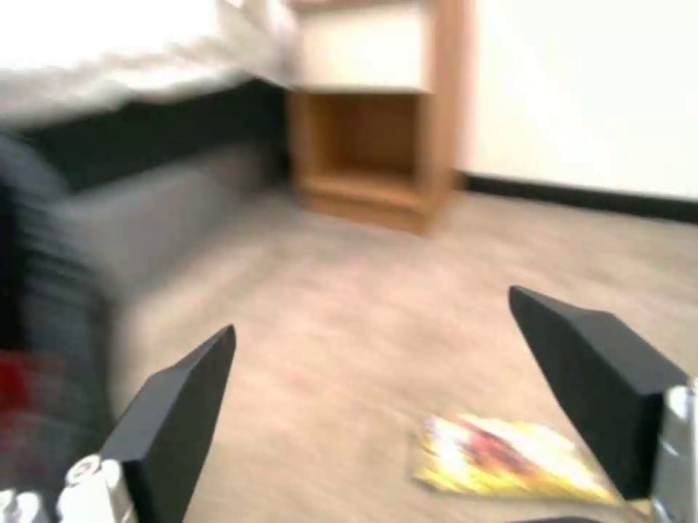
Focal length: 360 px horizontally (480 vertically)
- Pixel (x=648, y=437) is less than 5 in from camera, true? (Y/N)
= Y.
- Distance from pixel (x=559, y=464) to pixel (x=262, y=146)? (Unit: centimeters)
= 105.0
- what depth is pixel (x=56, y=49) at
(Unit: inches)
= 20.5
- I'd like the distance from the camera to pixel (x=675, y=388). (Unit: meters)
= 0.074
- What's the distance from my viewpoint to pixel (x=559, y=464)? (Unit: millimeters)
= 395
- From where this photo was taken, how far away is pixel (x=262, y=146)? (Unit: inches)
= 46.7
